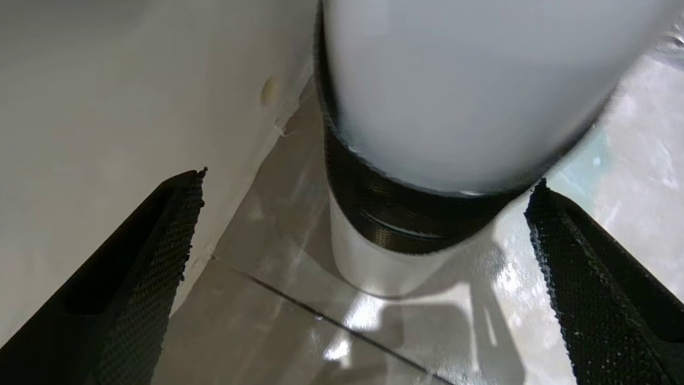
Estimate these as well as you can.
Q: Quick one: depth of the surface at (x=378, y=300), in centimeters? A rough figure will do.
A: 25 centimeters
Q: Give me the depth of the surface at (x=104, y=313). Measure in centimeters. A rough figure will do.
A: 7 centimeters
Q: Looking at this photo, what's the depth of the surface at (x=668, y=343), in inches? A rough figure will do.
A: 3 inches
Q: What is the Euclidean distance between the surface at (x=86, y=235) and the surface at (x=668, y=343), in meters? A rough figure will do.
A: 0.20 meters
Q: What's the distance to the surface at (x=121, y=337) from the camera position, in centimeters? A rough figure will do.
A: 7 centimeters
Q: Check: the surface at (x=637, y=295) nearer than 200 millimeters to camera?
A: yes
